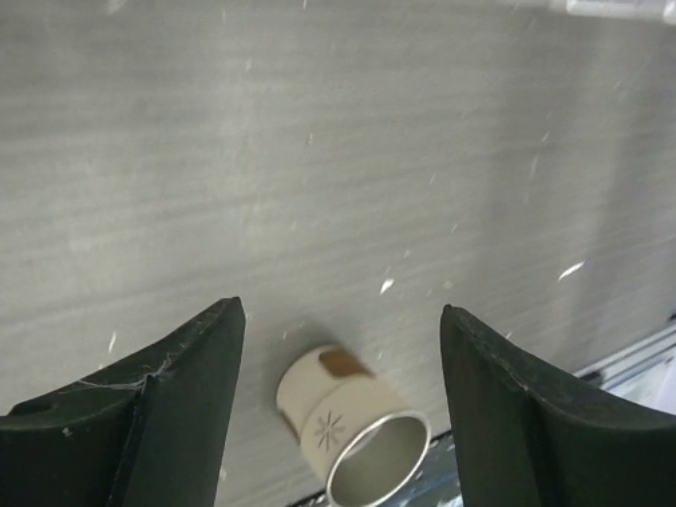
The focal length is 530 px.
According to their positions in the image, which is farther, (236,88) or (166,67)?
(236,88)

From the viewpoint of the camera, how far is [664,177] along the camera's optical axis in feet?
1.74

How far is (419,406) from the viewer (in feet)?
1.54

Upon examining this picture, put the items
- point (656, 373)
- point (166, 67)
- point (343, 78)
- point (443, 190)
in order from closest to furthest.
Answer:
1. point (166, 67)
2. point (343, 78)
3. point (443, 190)
4. point (656, 373)

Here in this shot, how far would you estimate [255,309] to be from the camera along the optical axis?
12.77 inches

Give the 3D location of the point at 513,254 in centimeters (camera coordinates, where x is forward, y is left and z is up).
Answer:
(44.5, -15.0, -0.1)

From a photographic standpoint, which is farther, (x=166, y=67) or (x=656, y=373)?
(x=656, y=373)

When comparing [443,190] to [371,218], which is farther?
[443,190]

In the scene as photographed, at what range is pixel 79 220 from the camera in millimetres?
247

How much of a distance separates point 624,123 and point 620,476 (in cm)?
47.8

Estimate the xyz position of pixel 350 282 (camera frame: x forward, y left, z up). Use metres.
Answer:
(0.357, -0.008, -0.020)

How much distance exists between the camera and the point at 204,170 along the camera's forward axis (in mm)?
269

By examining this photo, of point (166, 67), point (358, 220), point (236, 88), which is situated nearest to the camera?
point (166, 67)

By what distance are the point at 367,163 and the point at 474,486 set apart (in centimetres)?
23.8

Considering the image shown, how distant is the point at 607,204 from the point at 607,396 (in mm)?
468

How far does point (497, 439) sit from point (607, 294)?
55.3cm

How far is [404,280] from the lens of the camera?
0.39 meters

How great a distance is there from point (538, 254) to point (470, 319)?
371mm

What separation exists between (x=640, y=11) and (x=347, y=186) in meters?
0.18

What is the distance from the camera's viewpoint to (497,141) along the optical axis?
37.4 cm

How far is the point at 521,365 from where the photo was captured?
0.315ft

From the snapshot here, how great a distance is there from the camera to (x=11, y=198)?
228 millimetres

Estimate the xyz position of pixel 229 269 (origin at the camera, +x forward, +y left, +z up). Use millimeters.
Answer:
(303, 62, -9)
